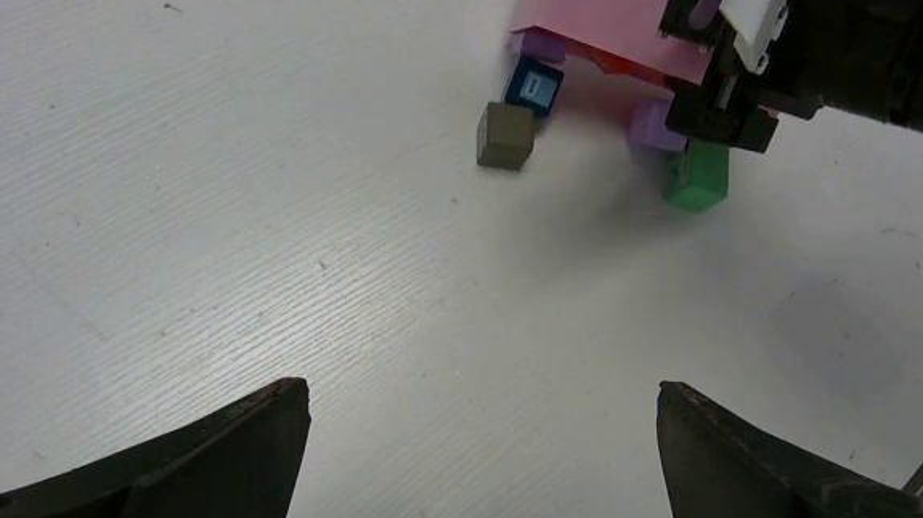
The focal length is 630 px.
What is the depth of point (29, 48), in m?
0.339
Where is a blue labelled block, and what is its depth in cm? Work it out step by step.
Location: (533, 89)
Endpoints: (511, 77), (555, 96)
Size in the image = sqrt((555 - 511)^2 + (96 - 77)^2) = 48 px
Actual size ≈ 3.0 cm
Depth = focal length * actual size / size in the image = 630 * 3.0 / 48 = 39.4 cm
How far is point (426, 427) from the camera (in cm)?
35.8
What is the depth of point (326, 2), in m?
0.395
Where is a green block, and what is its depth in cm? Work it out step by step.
Location: (697, 188)
Endpoints: (673, 172), (727, 182)
Size in the image = sqrt((727 - 673)^2 + (182 - 172)^2) = 55 px
Actual size ≈ 3.6 cm
Depth = focal length * actual size / size in the image = 630 * 3.6 / 55 = 41.2 cm
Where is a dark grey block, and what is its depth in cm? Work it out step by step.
Location: (504, 129)
Endpoints: (505, 103), (505, 169)
Size in the image = 169 - 103 = 66 px
Actual size ≈ 4.0 cm
Depth = focal length * actual size / size in the image = 630 * 4.0 / 66 = 38.2 cm
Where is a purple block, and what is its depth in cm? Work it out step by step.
Location: (647, 132)
Endpoints: (657, 100), (657, 148)
Size in the image = 148 - 100 = 48 px
Actual size ≈ 3.2 cm
Depth = focal length * actual size / size in the image = 630 * 3.2 / 48 = 42.0 cm
